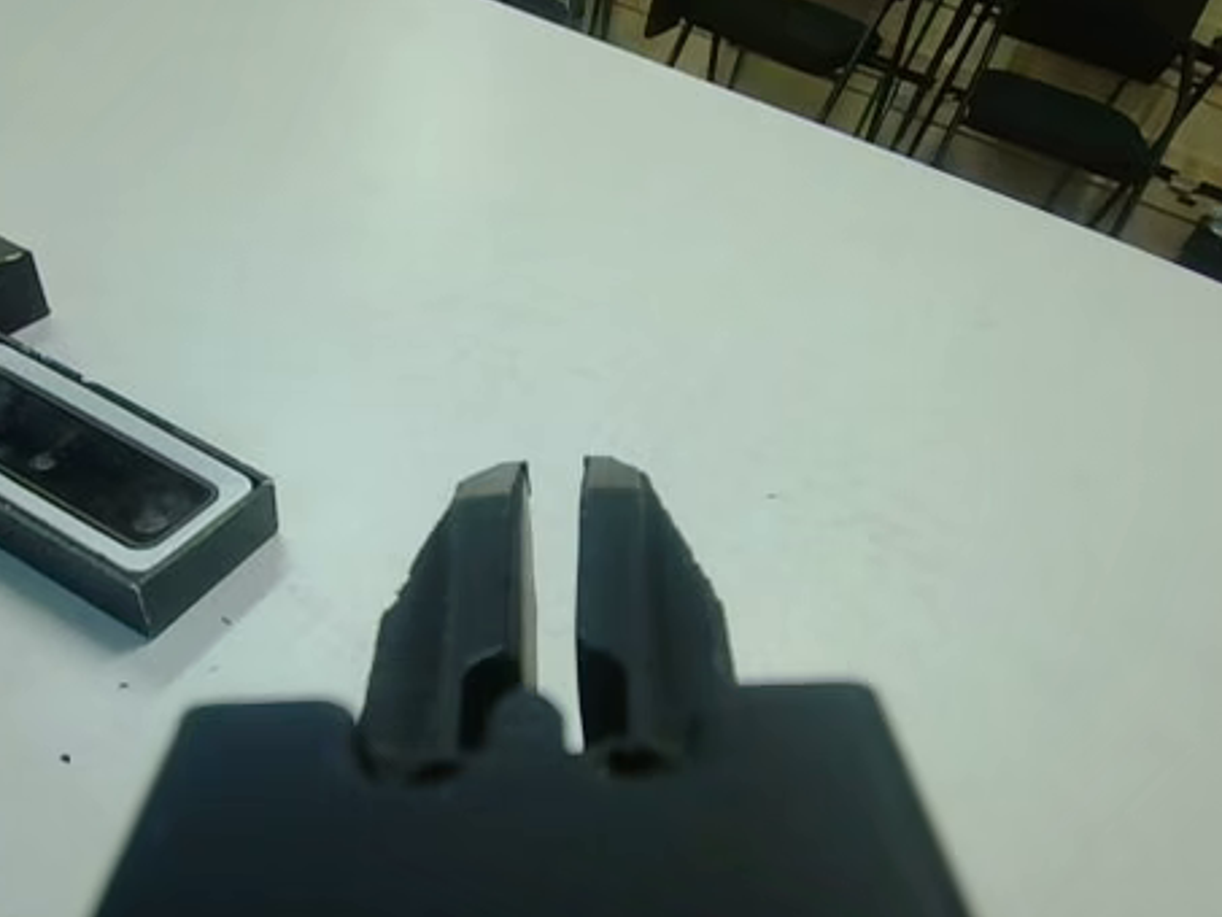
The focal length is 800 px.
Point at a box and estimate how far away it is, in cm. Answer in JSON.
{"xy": [120, 505], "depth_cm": 20.6}
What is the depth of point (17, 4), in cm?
46.9
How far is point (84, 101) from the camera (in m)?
0.400
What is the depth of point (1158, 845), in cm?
22.2
